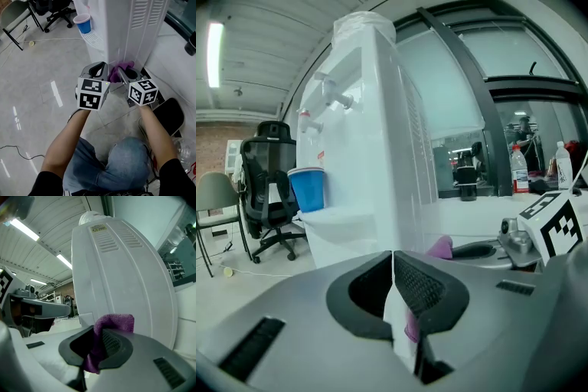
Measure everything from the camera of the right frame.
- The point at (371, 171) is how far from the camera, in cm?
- About 12.5 centimeters from the camera.
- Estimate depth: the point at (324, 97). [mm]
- Somewhere near 133 millimeters.
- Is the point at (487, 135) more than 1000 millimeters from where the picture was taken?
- no
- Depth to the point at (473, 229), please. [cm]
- I'd estimate 37.4 centimeters.
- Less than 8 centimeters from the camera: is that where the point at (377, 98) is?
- no
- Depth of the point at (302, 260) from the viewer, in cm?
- Roughly 71.0 centimeters from the viewpoint.
